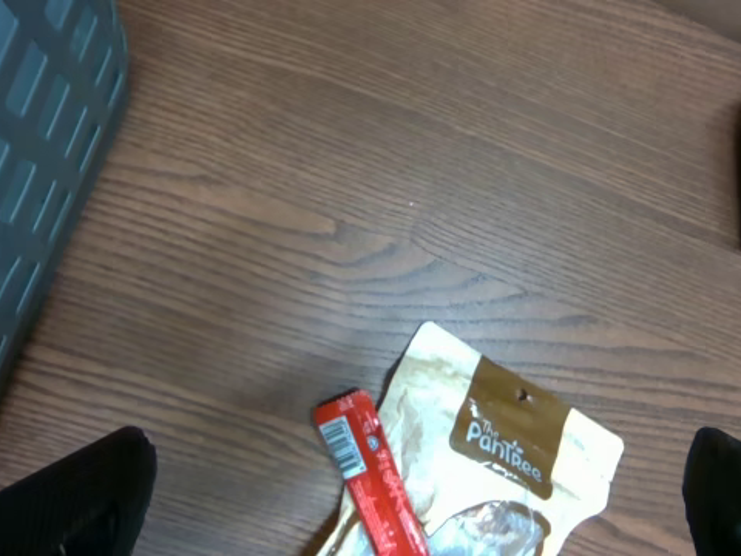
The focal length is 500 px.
1. How far does the TCP still need to travel forward to reach the level of the tan PanTree pouch in metres?
0.14 metres
2. need the TCP aimed at the tan PanTree pouch, camera frame up or down?
down
3. Should the hand be moved left or right to match up with the tan PanTree pouch?
right
